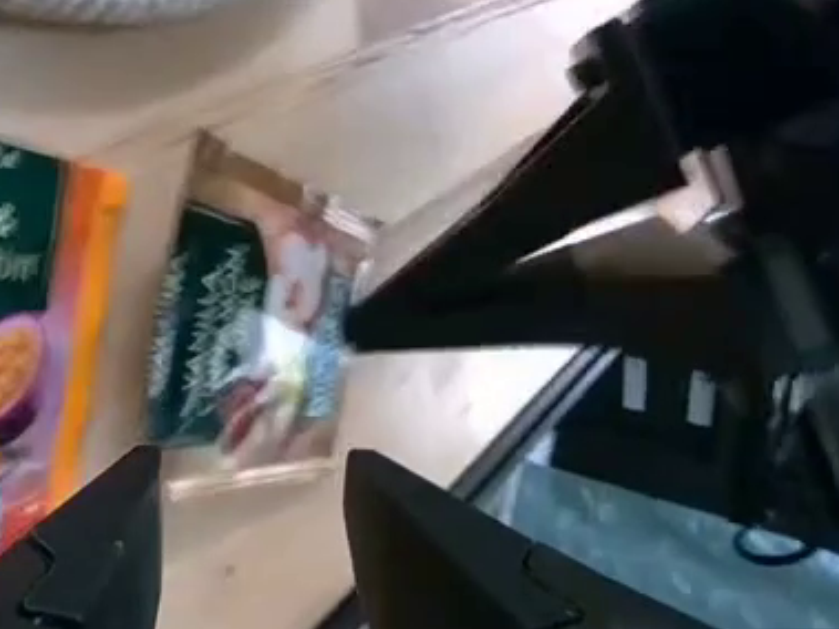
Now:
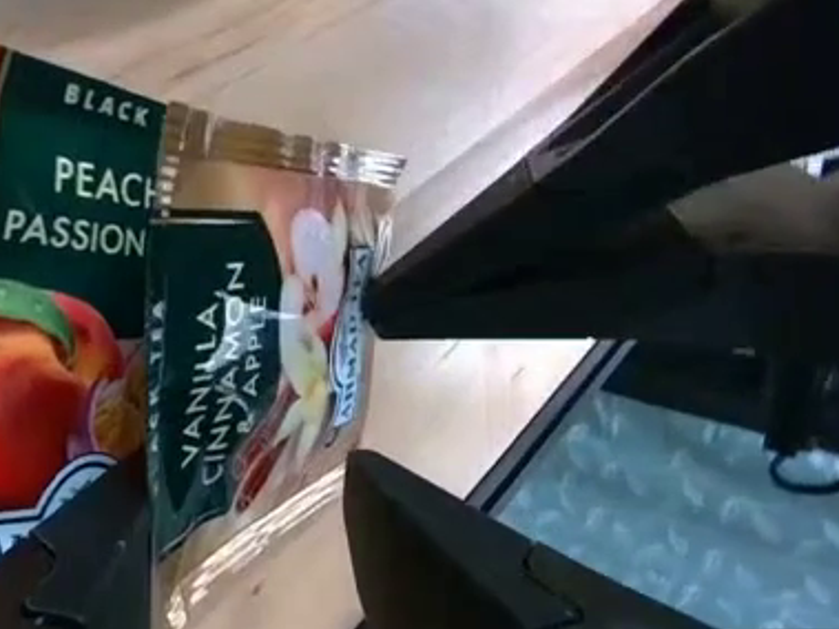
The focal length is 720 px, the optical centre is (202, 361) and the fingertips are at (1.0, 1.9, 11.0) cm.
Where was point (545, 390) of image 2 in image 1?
[493, 429]
